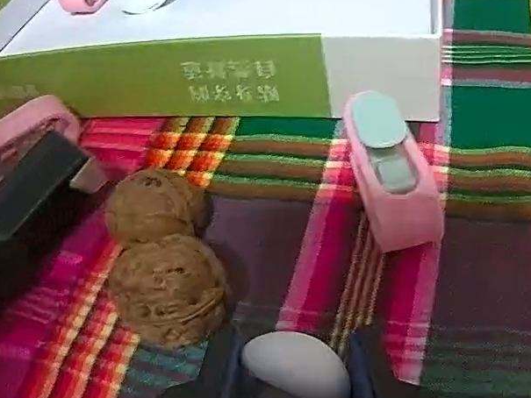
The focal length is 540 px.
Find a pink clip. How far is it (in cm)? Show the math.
Position in the image: (407, 217)
Edge pixels: (356, 179), (425, 159)
Span in pixels = sqrt((425 - 356)^2 + (179 - 159)^2) = 72 px
True span: about 1.9 cm
Depth = focal length * true span / span in pixels = 540 * 1.9 / 72 = 14.2 cm
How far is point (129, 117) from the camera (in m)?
0.210
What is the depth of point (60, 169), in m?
0.164
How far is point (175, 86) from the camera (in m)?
0.189
